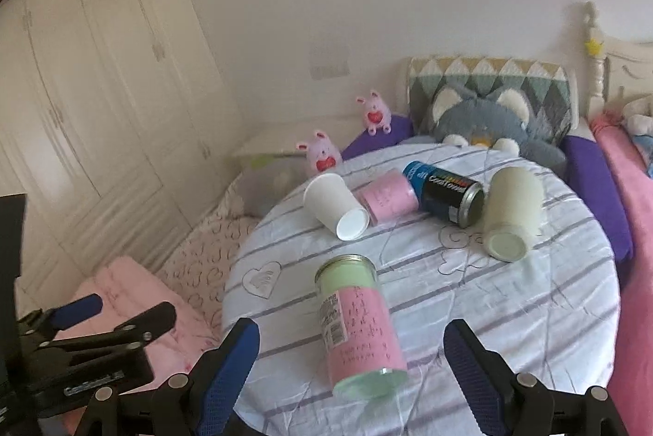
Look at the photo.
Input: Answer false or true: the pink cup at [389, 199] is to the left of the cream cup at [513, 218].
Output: true
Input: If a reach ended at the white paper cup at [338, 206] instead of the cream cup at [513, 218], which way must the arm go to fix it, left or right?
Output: right
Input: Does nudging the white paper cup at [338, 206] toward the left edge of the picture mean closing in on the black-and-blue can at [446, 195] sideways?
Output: no
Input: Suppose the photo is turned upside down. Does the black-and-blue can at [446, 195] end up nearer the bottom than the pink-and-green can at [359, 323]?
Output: yes
